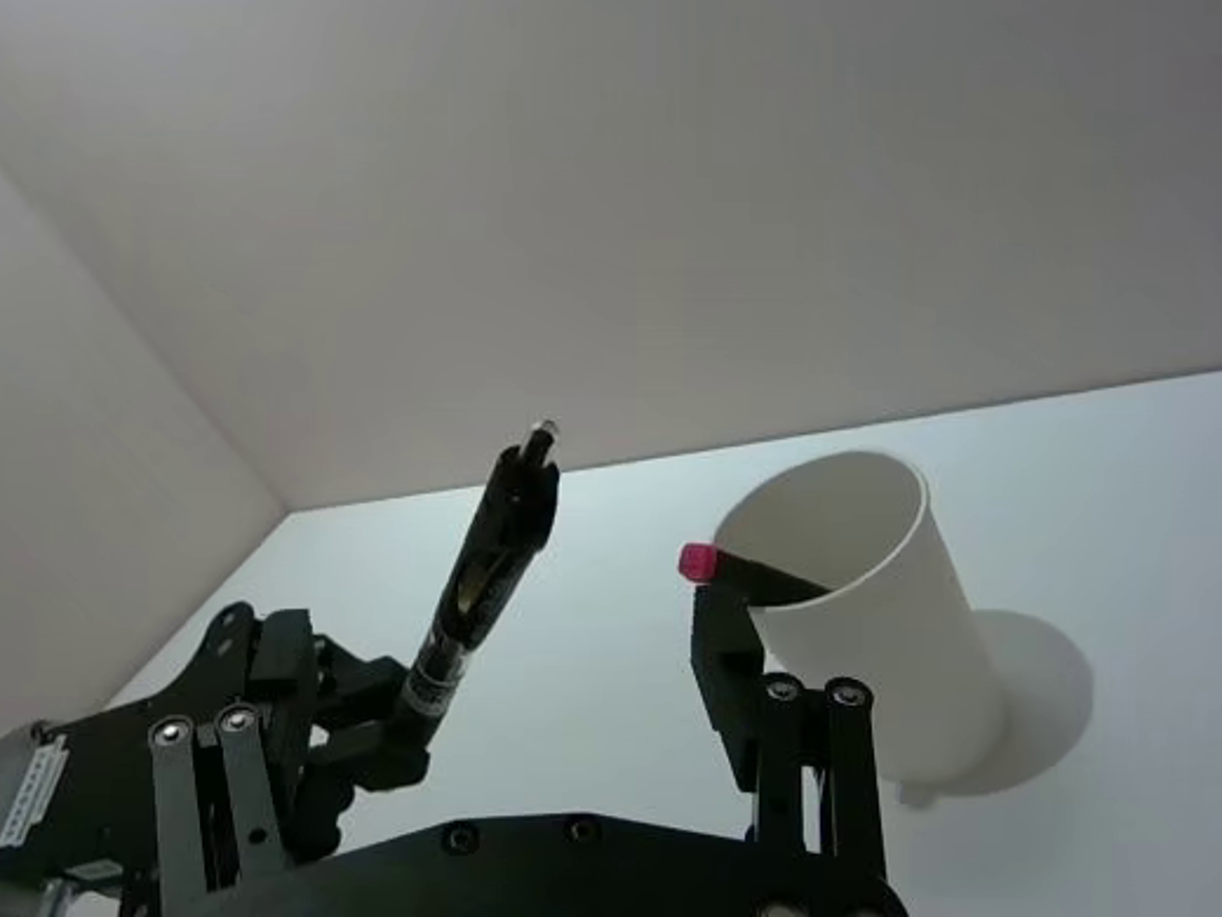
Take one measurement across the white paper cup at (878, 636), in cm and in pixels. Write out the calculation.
Actual size ≈ 13.4 cm
Opposite edges: (799, 467), (946, 780)
Apparent size = √((946 − 799)² + (780 − 467)²) = 346 px
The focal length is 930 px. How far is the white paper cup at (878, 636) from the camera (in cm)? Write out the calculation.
Depth = focal length × actual size ÷ apparent size = 930 × 13.4 ÷ 346 = 36.0 cm
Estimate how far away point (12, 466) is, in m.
0.834
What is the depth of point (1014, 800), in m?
0.345
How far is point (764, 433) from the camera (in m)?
0.613
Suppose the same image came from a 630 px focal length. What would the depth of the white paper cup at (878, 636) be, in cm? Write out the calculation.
Depth = focal length × actual size ÷ apparent size = 630 × 13.4 ÷ 346 = 24.4 cm
